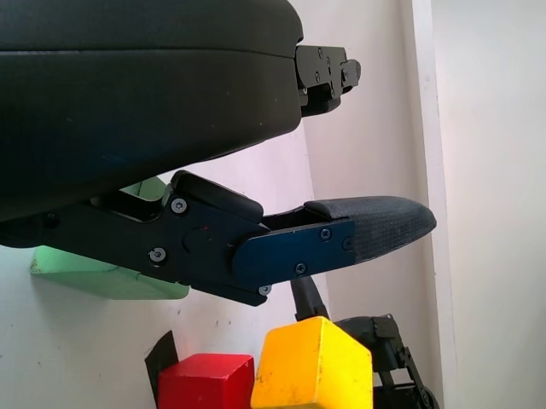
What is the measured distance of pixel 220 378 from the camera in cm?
19.5

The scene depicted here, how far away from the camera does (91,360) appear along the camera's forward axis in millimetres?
157

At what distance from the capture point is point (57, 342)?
14.1 centimetres

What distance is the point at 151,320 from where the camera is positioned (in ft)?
0.679
